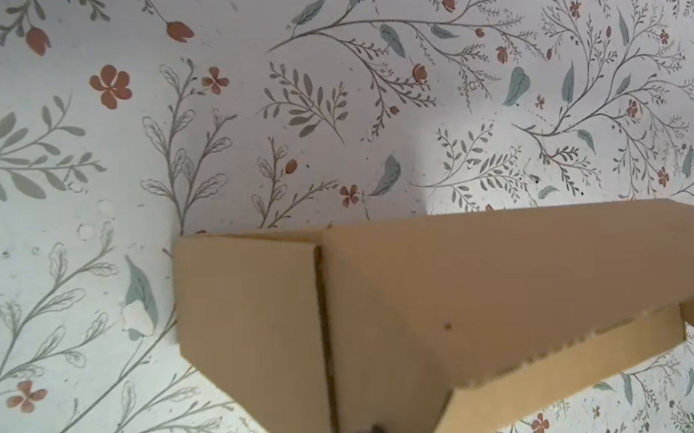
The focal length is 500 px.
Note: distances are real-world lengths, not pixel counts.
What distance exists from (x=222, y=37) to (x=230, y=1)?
0.060ft

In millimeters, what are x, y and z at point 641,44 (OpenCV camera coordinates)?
(268, -147, 424)

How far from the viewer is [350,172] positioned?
29.0cm

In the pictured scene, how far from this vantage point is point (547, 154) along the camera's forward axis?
1.207 ft

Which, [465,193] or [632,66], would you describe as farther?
[632,66]

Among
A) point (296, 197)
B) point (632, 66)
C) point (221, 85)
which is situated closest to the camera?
point (221, 85)

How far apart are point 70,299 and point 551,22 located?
13.83 inches

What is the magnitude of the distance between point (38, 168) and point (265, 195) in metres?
0.10

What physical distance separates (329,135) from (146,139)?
92 millimetres

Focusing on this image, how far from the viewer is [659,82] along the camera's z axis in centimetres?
43.9

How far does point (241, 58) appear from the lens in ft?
0.85

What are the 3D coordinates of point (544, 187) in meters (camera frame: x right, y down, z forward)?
(0.149, -0.022, 0.367)

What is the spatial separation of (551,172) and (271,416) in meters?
0.29

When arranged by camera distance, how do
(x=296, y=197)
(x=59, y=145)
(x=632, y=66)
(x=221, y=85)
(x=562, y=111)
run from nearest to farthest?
(x=59, y=145) → (x=221, y=85) → (x=296, y=197) → (x=562, y=111) → (x=632, y=66)

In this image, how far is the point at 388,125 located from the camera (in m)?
0.30

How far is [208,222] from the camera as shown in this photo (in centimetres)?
25.5

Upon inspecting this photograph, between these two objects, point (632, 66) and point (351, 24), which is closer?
point (351, 24)

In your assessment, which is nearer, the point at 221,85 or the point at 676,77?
the point at 221,85

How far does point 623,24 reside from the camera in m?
0.41

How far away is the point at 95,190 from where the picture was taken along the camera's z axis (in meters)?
0.23

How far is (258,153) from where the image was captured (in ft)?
0.87

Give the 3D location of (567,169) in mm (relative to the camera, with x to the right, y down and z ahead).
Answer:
(173, -35, 379)

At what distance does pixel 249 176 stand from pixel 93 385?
0.356ft
